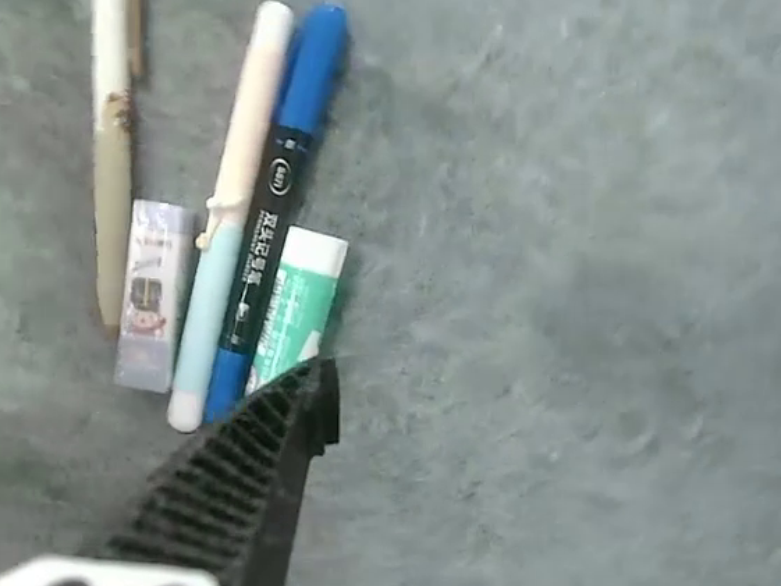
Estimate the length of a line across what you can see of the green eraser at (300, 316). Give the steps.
Actual size: about 1.8 cm
Endpoints: (268, 308), (326, 323)
Apparent size = sqrt((326 - 268)^2 + (323 - 308)^2) = 60 px
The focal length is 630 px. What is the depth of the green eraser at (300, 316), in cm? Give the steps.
Depth = focal length * actual size / apparent size = 630 * 1.8 / 60 = 18.9 cm
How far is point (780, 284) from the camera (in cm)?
19.8
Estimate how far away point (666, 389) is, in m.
0.205
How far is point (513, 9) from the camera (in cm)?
19.2
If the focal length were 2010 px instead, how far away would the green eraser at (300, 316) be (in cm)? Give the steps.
Depth = focal length * actual size / apparent size = 2010 * 1.8 / 60 = 60.3 cm
